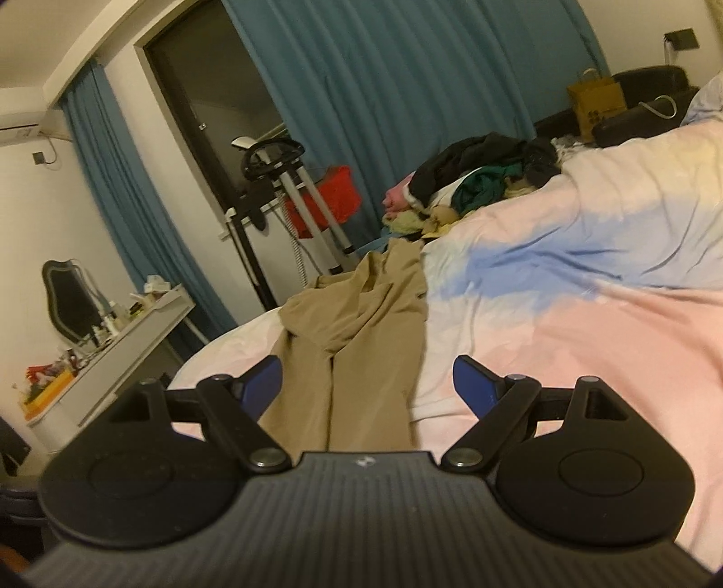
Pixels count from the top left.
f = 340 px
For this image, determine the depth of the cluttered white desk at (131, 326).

127.4 centimeters

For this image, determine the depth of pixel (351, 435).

27.8 centimeters

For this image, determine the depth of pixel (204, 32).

145.5 centimeters

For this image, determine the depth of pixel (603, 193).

40.5 centimeters

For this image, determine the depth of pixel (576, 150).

100.5 centimeters

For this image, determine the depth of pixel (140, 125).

160.4 centimeters

